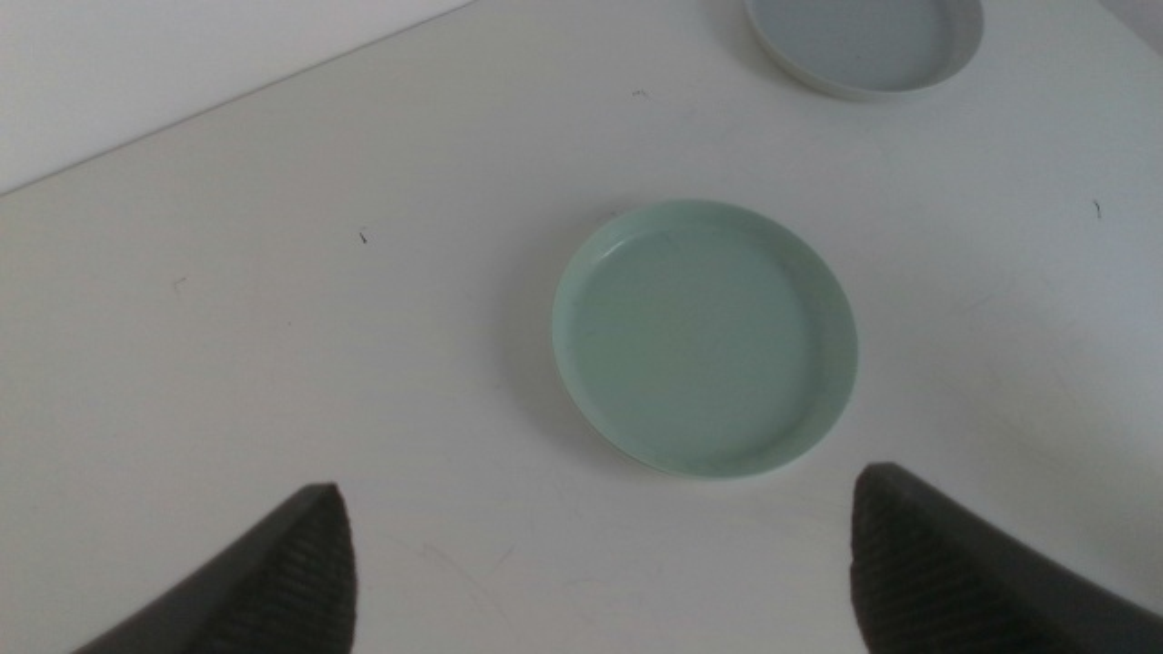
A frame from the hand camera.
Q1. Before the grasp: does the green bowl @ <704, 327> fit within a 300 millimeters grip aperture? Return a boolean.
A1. True

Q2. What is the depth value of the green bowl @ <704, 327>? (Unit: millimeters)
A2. 531 millimeters.

